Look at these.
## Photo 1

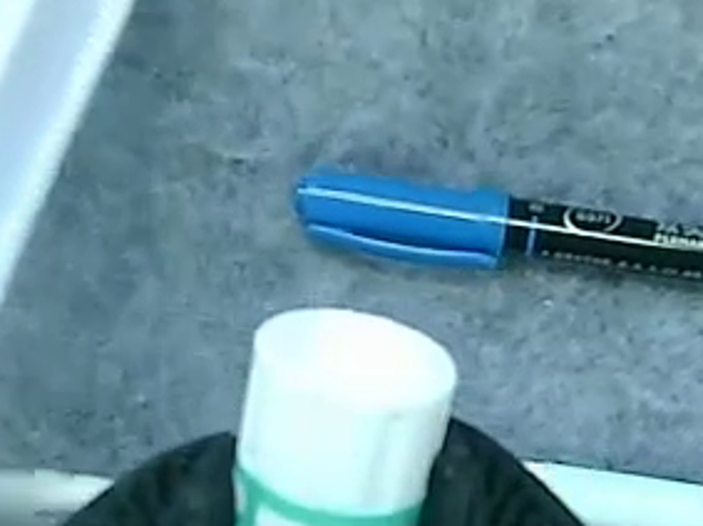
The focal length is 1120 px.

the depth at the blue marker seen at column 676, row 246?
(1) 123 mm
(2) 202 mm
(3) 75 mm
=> 2
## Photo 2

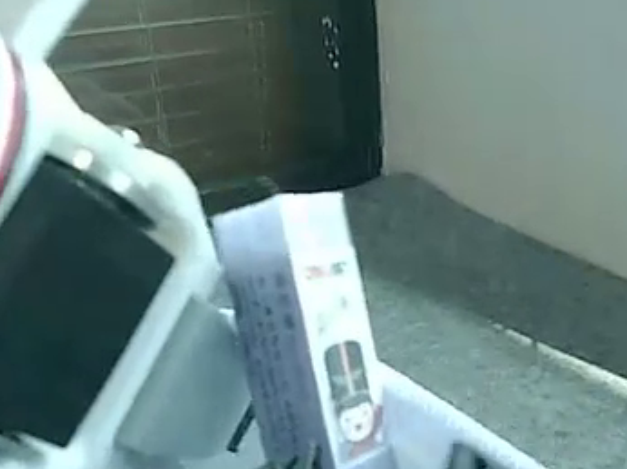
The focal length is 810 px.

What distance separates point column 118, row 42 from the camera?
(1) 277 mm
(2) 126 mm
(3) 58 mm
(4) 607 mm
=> 4
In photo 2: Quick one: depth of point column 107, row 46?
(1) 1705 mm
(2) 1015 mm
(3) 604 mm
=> 3
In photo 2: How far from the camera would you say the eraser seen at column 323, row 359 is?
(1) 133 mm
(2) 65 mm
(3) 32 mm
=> 1
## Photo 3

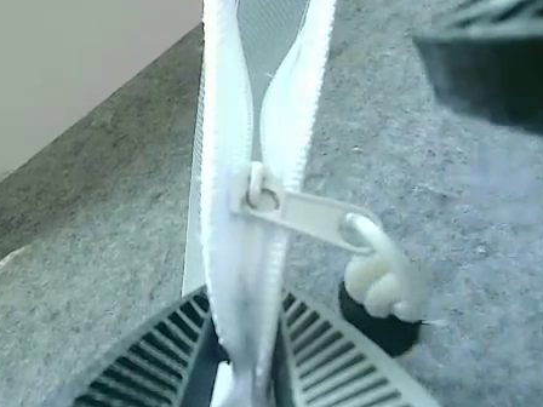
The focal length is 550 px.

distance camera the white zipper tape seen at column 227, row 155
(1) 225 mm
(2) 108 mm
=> 2
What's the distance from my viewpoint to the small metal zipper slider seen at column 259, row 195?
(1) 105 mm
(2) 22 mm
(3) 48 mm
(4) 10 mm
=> 1
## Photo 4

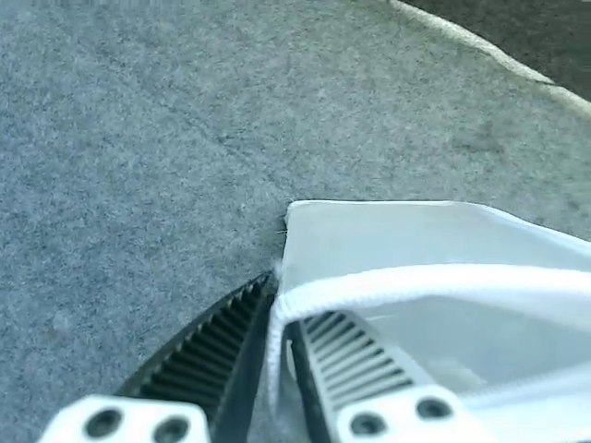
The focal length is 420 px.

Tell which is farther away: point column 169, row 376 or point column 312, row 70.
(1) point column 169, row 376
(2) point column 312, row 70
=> 2
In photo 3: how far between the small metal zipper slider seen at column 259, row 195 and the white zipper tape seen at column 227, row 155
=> 11 mm.
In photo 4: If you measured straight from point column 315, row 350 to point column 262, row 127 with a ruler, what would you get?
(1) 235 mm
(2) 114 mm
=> 1
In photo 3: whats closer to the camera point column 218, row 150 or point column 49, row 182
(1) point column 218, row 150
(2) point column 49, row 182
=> 1
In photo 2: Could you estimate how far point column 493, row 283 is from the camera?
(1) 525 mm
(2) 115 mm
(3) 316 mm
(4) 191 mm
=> 1
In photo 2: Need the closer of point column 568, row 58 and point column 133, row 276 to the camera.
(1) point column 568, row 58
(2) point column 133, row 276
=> 2
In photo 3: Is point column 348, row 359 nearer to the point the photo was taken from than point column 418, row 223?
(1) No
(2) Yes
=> 2
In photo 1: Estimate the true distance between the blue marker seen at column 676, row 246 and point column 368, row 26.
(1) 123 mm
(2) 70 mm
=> 2
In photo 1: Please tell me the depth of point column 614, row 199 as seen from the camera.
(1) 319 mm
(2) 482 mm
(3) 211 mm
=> 3
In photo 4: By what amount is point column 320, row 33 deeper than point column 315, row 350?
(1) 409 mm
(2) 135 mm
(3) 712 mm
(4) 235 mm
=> 4
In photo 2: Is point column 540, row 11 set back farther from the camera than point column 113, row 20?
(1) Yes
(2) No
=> 2
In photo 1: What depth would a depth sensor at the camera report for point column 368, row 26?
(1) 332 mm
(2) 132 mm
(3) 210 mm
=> 3
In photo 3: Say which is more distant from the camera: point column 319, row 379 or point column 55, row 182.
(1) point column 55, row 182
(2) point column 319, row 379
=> 1
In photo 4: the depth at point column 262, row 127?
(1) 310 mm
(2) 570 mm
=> 1
